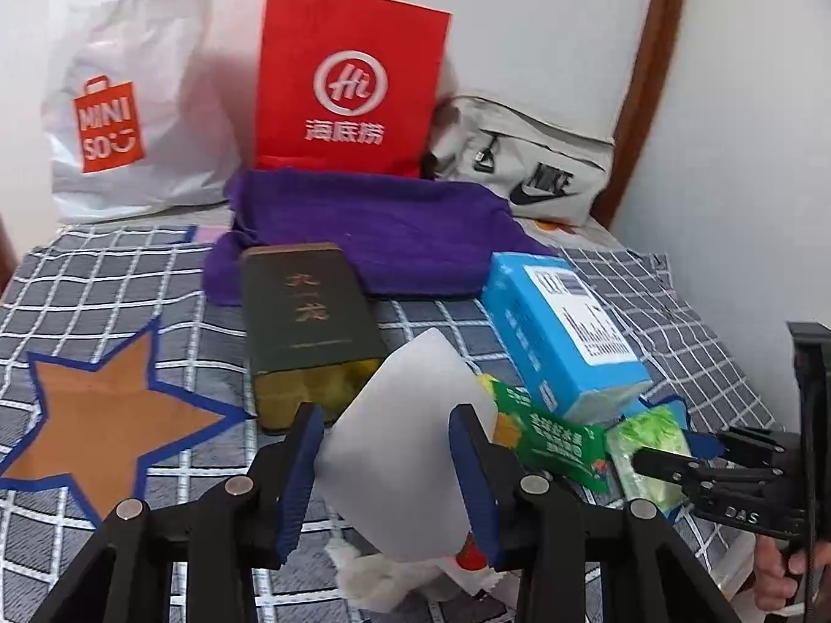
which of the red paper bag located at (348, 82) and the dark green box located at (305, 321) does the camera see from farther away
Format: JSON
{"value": "red paper bag"}

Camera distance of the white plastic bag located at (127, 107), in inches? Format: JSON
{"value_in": 10.3}

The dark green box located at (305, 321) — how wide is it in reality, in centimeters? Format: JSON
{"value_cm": 7.7}

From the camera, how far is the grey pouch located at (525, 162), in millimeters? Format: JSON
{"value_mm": 494}

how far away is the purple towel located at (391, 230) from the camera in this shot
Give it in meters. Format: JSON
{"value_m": 0.432}

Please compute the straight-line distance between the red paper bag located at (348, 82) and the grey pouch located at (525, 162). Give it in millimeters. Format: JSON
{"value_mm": 278}

